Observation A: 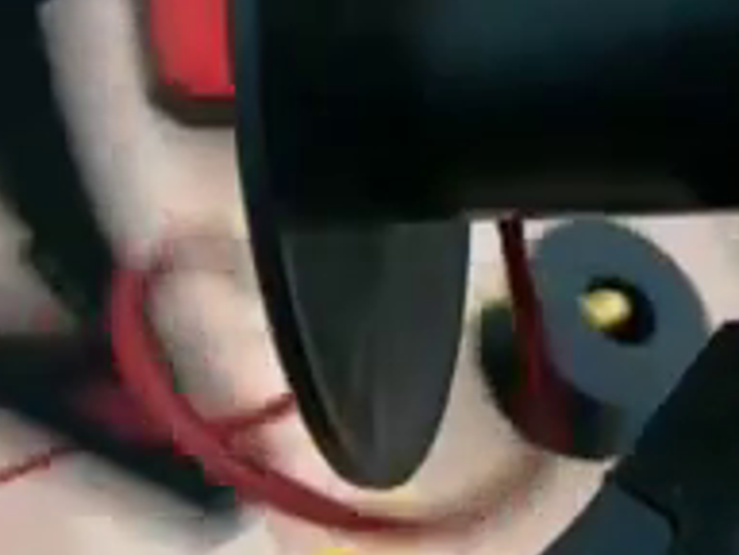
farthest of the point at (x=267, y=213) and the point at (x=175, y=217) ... The point at (x=175, y=217).
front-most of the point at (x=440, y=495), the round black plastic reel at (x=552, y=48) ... The round black plastic reel at (x=552, y=48).
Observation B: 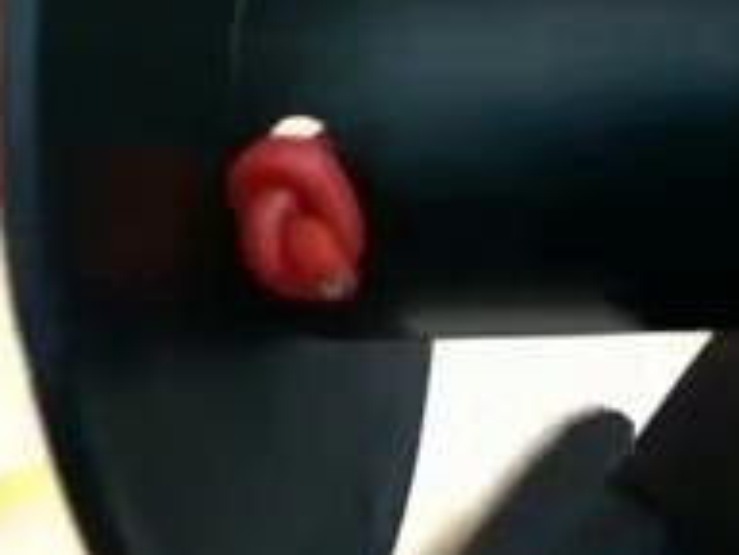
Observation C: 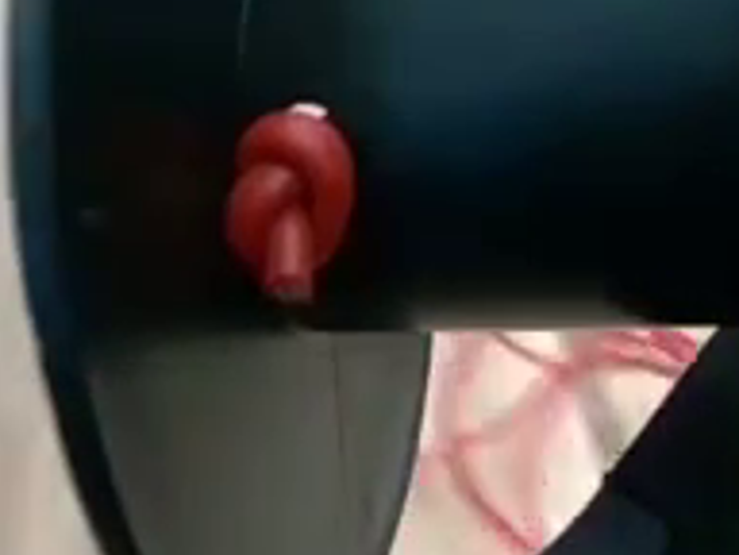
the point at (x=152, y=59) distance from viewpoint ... 3.4 in.
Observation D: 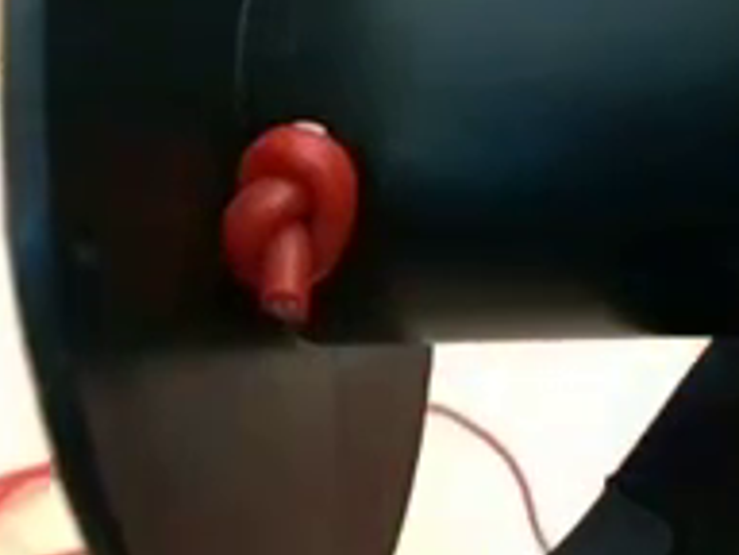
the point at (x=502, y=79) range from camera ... 3.4 in.
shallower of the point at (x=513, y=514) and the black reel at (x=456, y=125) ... The black reel at (x=456, y=125).
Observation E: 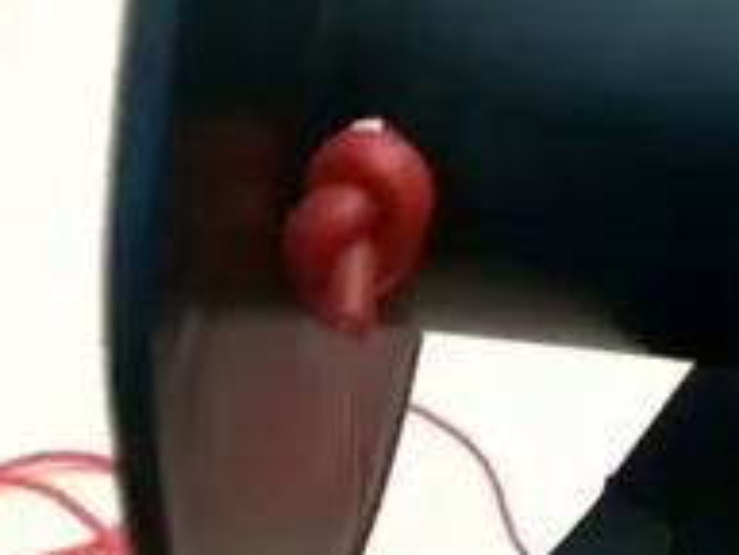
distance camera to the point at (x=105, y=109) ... 16.0 in.
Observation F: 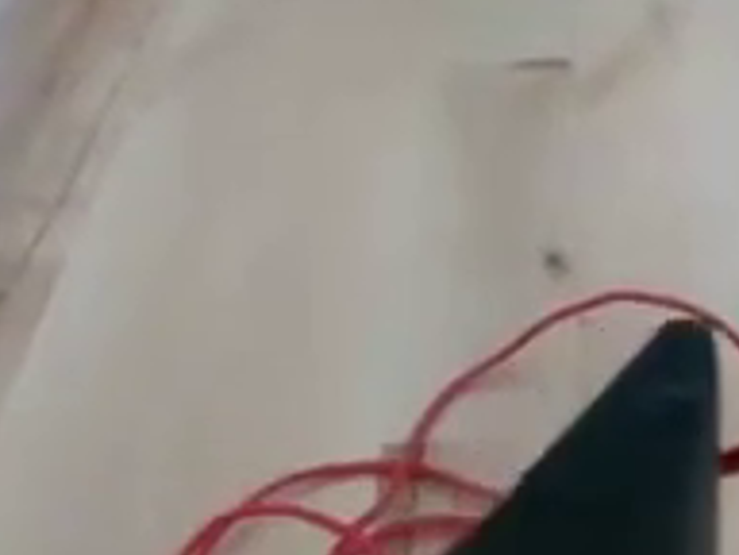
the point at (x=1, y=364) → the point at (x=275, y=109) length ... 4.5 in.
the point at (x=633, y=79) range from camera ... 15.0 in.
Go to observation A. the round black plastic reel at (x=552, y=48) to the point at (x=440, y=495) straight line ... 11.0 in.
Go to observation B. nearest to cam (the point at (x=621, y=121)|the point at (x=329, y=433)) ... The point at (x=621, y=121).
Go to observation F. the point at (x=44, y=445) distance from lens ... 12.1 in.
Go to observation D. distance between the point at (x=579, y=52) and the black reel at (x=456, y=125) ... 0.4 in.
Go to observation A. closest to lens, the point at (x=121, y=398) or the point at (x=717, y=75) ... The point at (x=717, y=75).
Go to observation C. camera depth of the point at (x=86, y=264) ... 3.1 in.
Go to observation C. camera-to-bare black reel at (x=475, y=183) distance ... 3.7 in.
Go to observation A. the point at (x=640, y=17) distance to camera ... 3.7 in.
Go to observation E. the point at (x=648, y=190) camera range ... 2.9 in.
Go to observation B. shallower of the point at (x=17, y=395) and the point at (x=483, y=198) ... The point at (x=483, y=198).
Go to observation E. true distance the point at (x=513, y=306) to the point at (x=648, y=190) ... 0.5 in.
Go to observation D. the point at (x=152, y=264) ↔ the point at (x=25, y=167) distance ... 0.5 in.
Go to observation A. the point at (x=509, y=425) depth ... 15.1 in.
